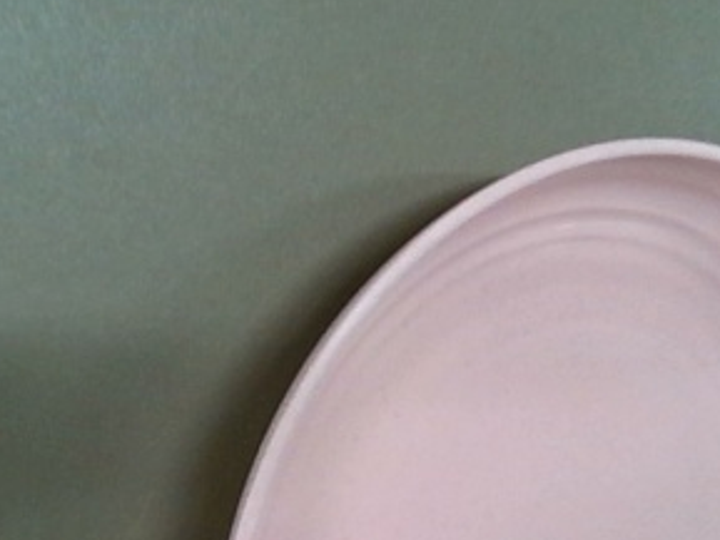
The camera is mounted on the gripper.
> Find the distance between pixel (718,155) and the camera. In m, please.
0.210
> Estimate the camera's range to pixel (43,187). In m, please.
0.168
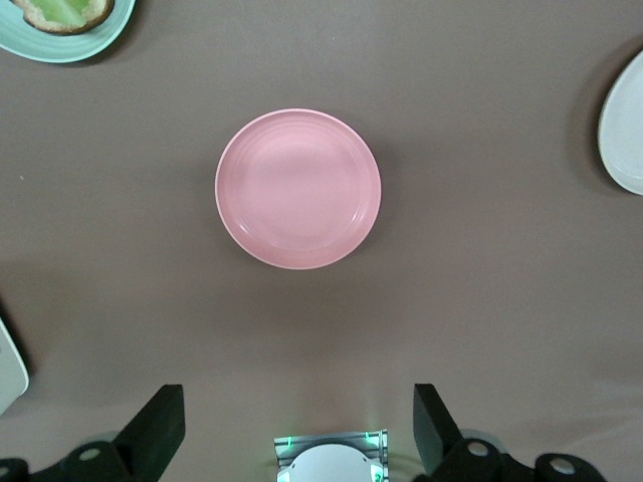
> Find the distance between pixel (197,411) and the camera. In m, please.
0.627
> Estimate the camera's range to pixel (402,332). In m, please.
0.580
